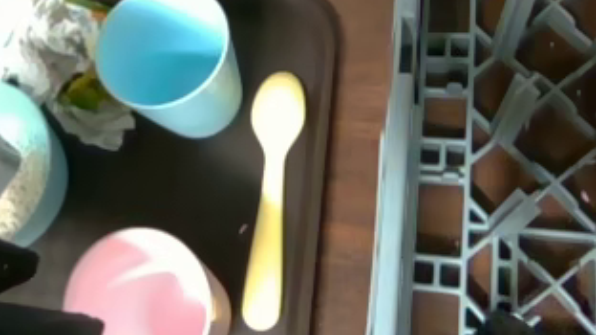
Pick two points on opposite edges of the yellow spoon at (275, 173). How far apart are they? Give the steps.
True span ~ 15.6 cm
Endpoints: (269, 328), (279, 74)
Apparent span = sqrt((279 - 269)**2 + (328 - 74)**2) = 254 px
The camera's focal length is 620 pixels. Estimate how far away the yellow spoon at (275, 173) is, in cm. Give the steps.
Depth = focal length * true span / apparent span = 620 * 15.6 / 254 = 38.1 cm
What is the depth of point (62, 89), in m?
0.39
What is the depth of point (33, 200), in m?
0.38
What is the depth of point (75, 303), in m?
0.31
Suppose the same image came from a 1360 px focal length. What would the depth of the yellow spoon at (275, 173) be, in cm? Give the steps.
Depth = focal length * true span / apparent span = 1360 * 15.6 / 254 = 83.5 cm
